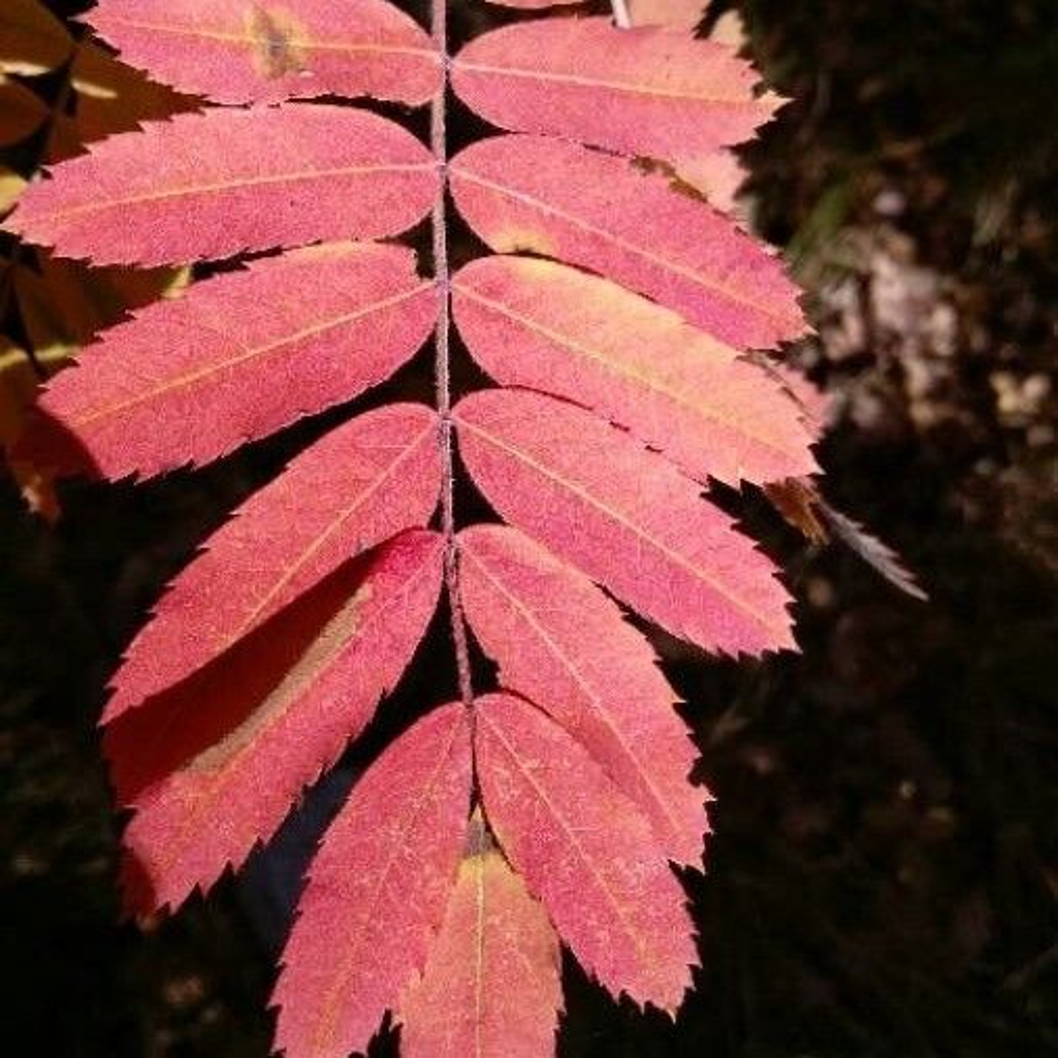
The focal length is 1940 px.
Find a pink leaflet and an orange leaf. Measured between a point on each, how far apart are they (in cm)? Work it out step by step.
Pink leaflet: pixel (233, 360), depth ≈ 22.0 cm
Orange leaf: pixel (630, 366), depth ≈ 22.7 cm
Gap in the image plane ≈ 4.6 cm
Depth gap = 22.7 - 22.0 = 0.7 cm
Total distance = √(gap in the image plane² + depth gap²) = √(4.6² + 0.7²) = 4.7 cm
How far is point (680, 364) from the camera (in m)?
0.23
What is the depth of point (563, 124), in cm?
23.5
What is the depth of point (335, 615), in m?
0.22
